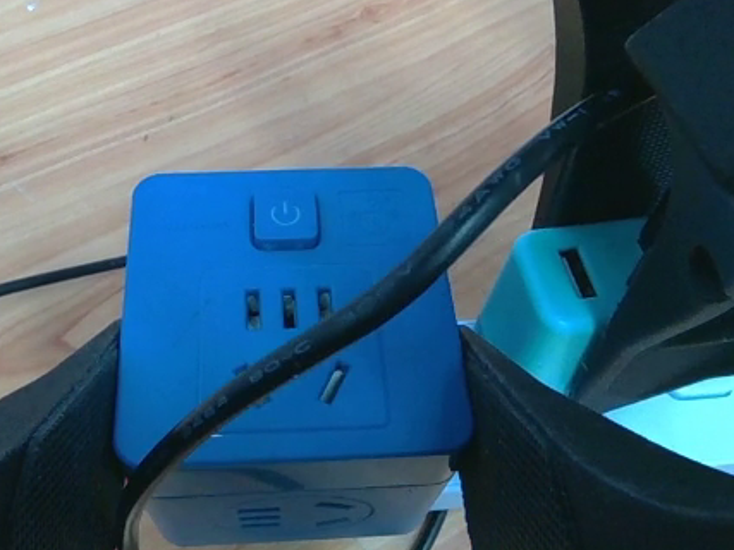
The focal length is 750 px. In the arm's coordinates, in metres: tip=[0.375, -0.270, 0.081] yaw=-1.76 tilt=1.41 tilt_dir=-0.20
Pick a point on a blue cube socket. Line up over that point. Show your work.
Blue cube socket: pixel (262, 246)
Going straight down, the gripper lands at: (300, 338)
Offset right in the picture ≈ -0.009 m
Offset up in the picture ≈ 0.009 m
Picture right, in the arm's axes = (cos(yaw), sin(yaw)) = (cos(-1.76), sin(-1.76)) = (-0.188, -0.982)
Picture up, in the arm's axes = (-sin(yaw), cos(yaw)) = (0.982, -0.188)
Move = offset right × picture right + offset up × picture up = -0.009 × (-0.188, -0.982) + 0.009 × (0.982, -0.188) = (0.011, 0.007) m
Goal = tip + move = (0.375, -0.270) + (0.011, 0.007) = (0.386, -0.263) m
Distance to move = √(0.011² + 0.007²) = 0.013 m
Already lined up (within 0.02 m)? 0.013 < 0.02, so yes
